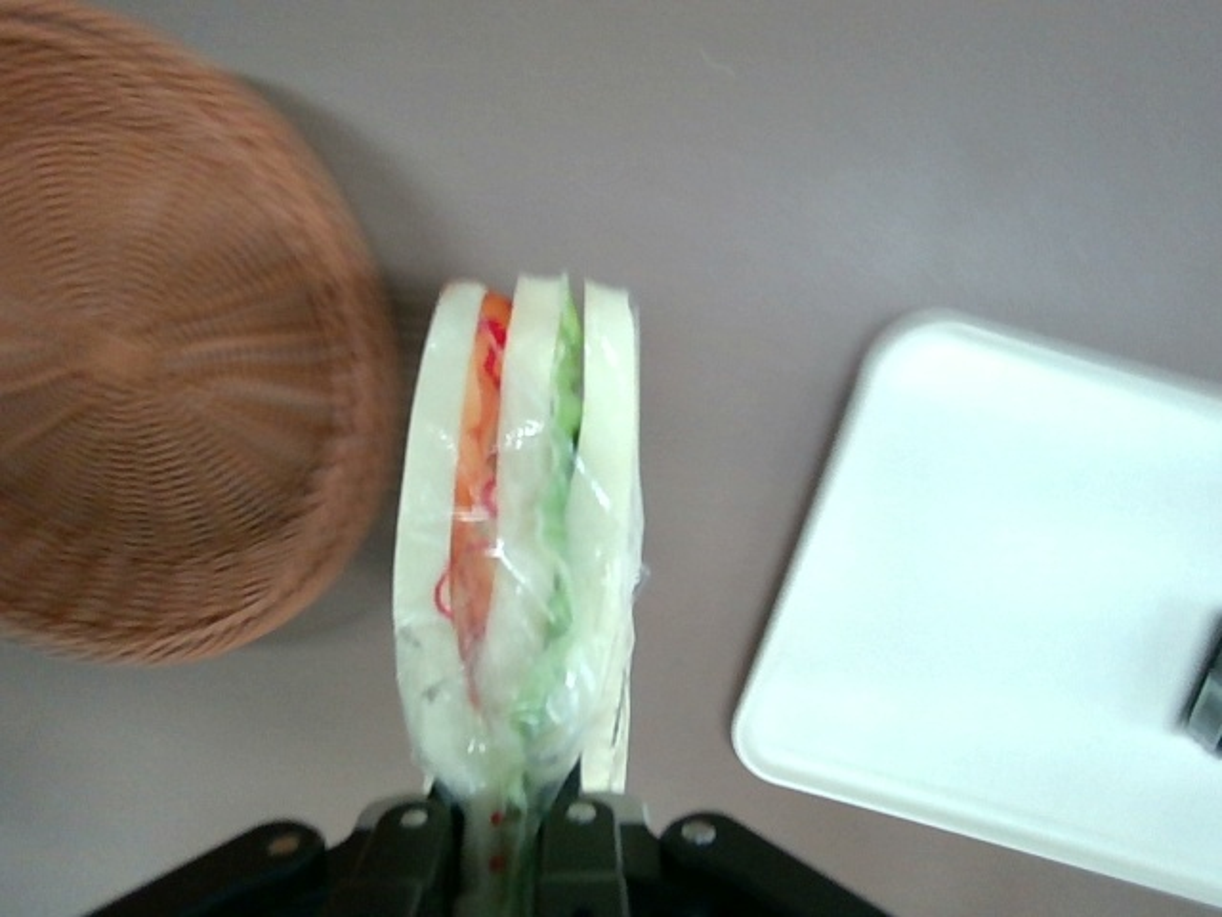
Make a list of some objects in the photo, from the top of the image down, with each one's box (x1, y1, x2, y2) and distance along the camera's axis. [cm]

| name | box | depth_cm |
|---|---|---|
| brown wicker basket | [0, 0, 399, 663] | 37.3 |
| white tray | [733, 315, 1222, 906] | 39.4 |

